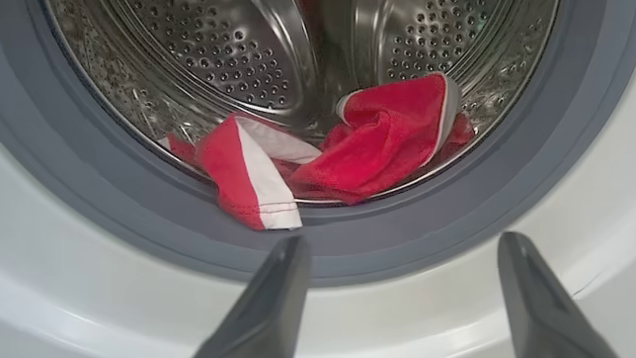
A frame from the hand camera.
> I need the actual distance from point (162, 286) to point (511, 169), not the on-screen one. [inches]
About 8.8 inches
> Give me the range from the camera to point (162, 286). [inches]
About 12.4 inches
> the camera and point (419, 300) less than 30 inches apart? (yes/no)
Yes
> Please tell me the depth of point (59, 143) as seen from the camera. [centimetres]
About 25.7 centimetres
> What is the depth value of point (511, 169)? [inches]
About 10.9 inches
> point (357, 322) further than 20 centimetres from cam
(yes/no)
Yes
